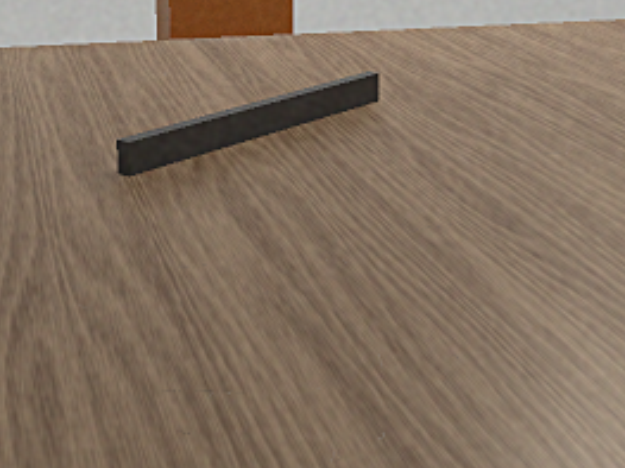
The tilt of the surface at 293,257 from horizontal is 0°.
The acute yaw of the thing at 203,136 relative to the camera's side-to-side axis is 51°.
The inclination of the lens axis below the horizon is 19°.
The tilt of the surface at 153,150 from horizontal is 89°.
